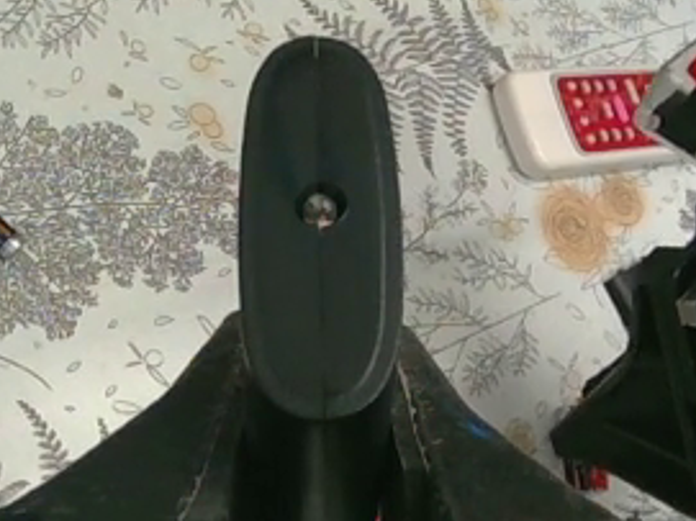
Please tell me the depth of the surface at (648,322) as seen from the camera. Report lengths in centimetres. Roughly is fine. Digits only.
34

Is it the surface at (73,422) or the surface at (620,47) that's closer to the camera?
surface at (73,422)

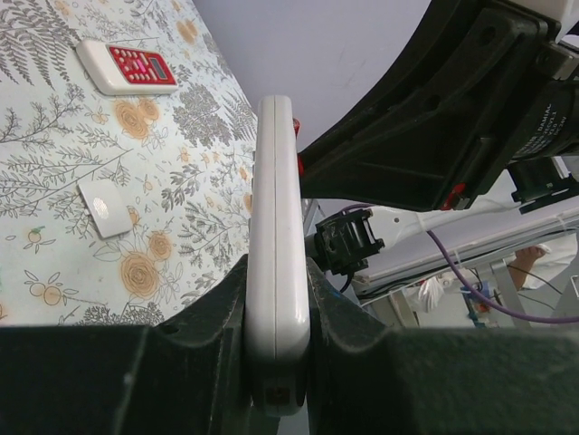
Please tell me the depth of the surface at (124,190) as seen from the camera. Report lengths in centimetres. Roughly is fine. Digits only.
33

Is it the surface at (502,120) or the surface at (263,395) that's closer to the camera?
surface at (263,395)

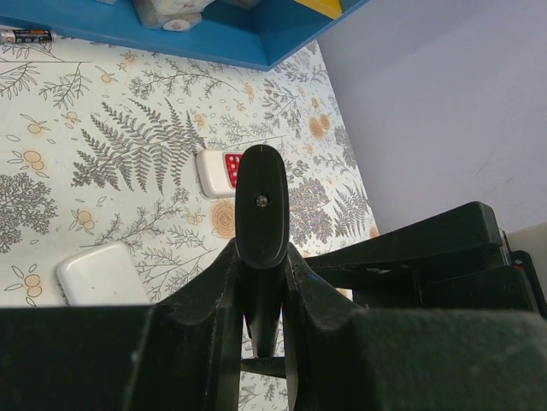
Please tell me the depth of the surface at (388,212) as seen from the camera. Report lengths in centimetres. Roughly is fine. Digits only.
70

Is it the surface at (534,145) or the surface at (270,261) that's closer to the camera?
surface at (270,261)

